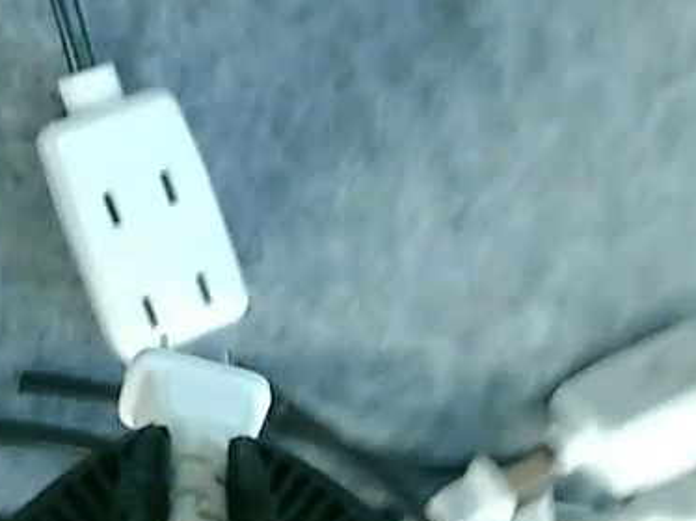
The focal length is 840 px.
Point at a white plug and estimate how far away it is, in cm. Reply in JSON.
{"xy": [125, 173], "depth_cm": 16.4}
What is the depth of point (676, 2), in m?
0.212
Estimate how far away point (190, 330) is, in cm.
17.3
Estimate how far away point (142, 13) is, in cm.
17.9
